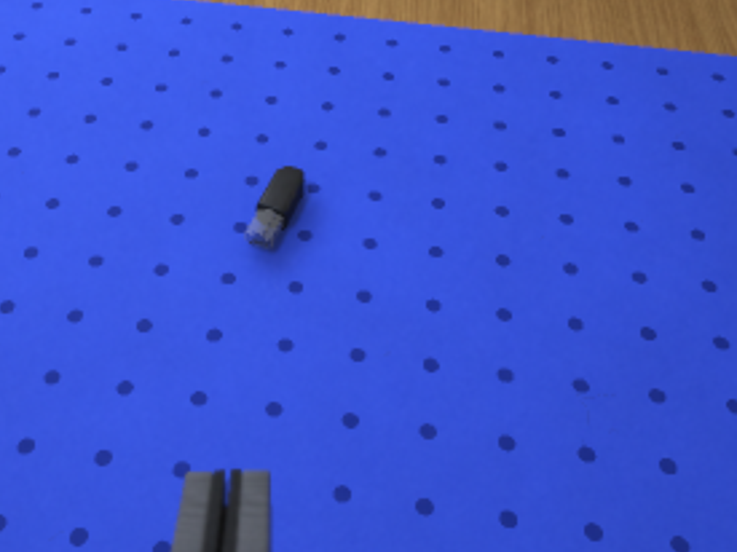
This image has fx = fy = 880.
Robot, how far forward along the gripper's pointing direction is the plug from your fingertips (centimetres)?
Roughly 24.8cm

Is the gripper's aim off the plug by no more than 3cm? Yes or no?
Yes

